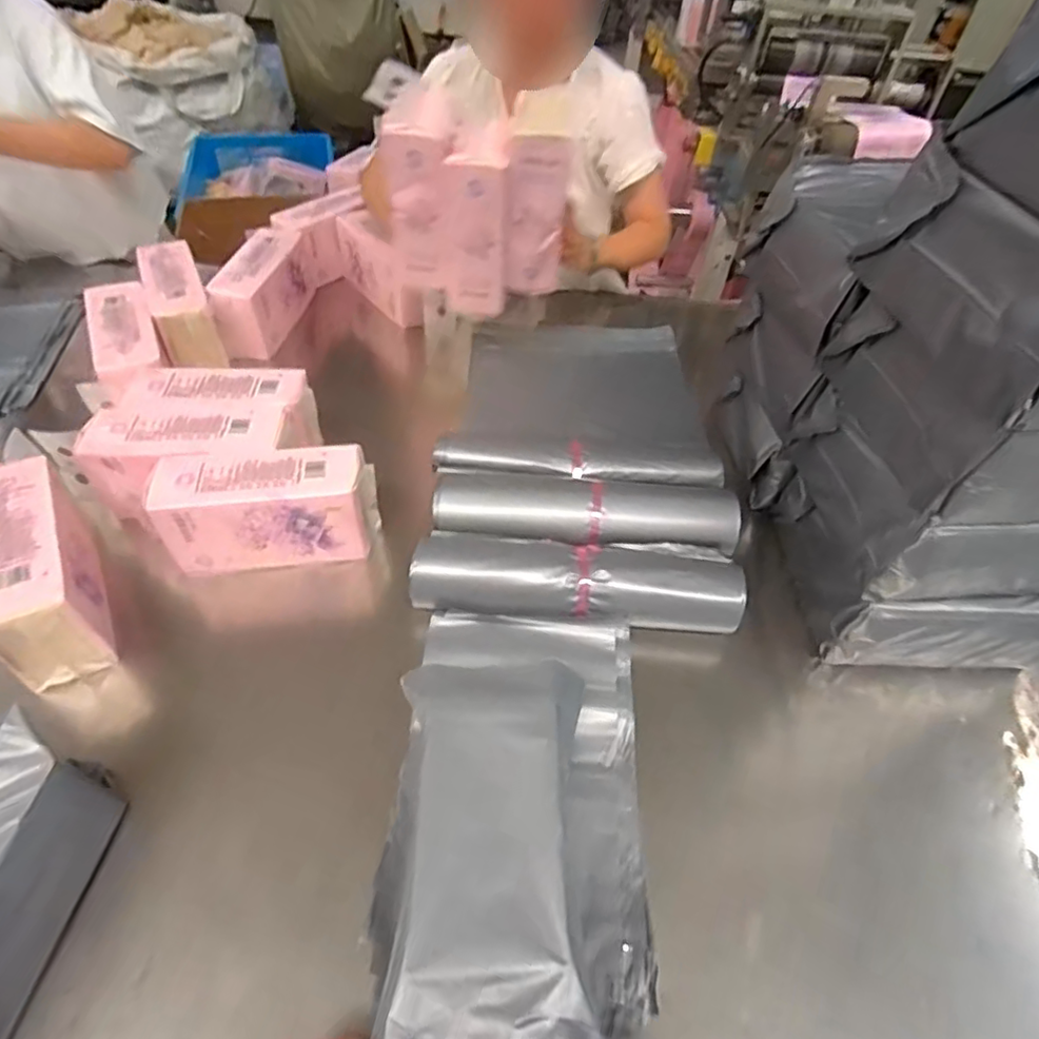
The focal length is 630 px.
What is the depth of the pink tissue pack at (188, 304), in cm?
110.1
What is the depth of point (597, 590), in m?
0.752
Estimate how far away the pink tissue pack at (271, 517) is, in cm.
79.5
